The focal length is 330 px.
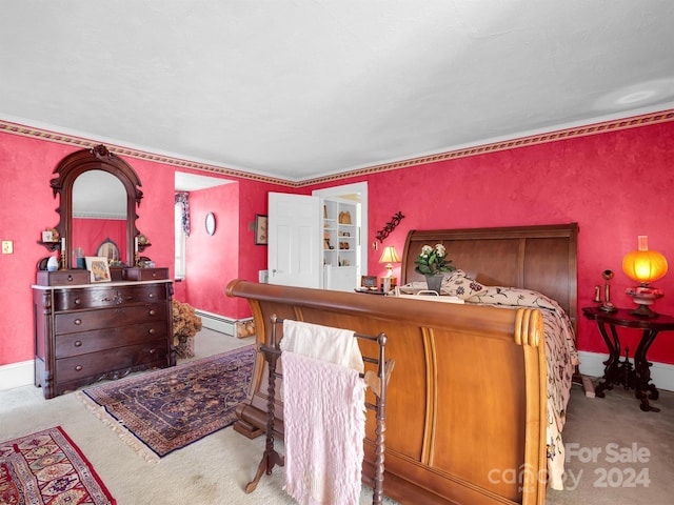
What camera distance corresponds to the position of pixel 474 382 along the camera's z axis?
1.41 metres

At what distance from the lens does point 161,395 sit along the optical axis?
295 cm

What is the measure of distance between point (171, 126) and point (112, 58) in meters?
1.25

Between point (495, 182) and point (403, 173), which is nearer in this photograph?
point (495, 182)

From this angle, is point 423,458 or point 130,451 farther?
point 130,451

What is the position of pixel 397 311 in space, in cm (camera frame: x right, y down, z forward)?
(25, 25, 139)

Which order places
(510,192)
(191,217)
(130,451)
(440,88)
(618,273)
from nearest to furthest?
(130,451) < (440,88) < (618,273) < (510,192) < (191,217)

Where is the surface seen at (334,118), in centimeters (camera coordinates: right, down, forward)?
(-3, -130, 321)

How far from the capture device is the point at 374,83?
2.52 meters

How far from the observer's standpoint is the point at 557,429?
154cm

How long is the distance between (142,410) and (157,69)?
8.49 feet

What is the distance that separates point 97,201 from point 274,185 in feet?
8.52

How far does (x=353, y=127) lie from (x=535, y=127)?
193 centimetres

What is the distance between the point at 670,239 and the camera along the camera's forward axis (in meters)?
2.93

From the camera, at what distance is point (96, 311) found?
3.24m

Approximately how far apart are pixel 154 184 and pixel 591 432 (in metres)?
4.98

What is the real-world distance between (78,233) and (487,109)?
4.30 metres

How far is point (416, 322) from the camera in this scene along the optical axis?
1.35 m

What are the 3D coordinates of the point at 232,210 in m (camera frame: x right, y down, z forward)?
(-1.66, -0.66, 5.24)

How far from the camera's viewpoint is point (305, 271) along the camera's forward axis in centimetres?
539

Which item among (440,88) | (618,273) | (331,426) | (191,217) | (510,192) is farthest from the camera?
(191,217)

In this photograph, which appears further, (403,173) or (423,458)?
(403,173)

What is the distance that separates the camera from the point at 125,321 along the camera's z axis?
3.43m
